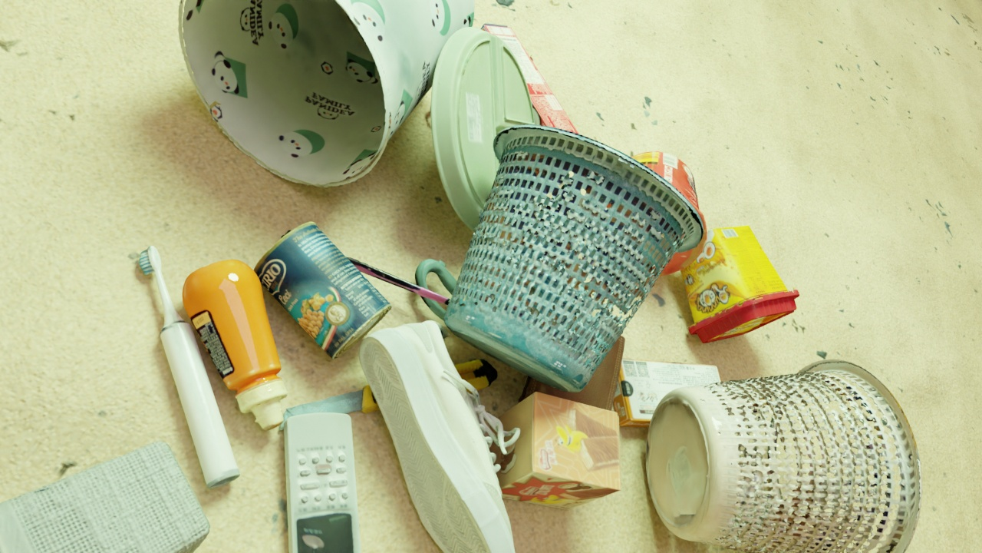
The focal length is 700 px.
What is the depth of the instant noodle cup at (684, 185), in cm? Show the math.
Opposite edges: (654, 151), (683, 267)
Actual span across the view: about 15.2 cm
Apparent span = sqrt((683 - 654)^2 + (267 - 151)^2) = 120 px
Depth = focal length * actual span / apparent span = 700 * 15.2 / 120 = 88.7 cm
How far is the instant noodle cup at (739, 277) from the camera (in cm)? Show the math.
Opposite edges: (685, 291), (797, 291)
Actual span across the view: about 14.3 cm
Apparent span = 797 - 685 = 112 px
Depth = focal length * actual span / apparent span = 700 * 14.3 / 112 = 89.4 cm
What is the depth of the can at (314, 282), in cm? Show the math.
Opposite edges: (277, 241), (364, 334)
Actual span across the view: about 11.9 cm
Apparent span = sqrt((364 - 277)^2 + (334 - 241)^2) = 127 px
Depth = focal length * actual span / apparent span = 700 * 11.9 / 127 = 65.6 cm
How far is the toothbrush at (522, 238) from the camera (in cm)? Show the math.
Opposite edges: (527, 177), (526, 291)
Actual span across the view: about 13.6 cm
Apparent span = sqrt((527 - 526)^2 + (291 - 177)^2) = 114 px
Depth = focal length * actual span / apparent span = 700 * 13.6 / 114 = 83.5 cm
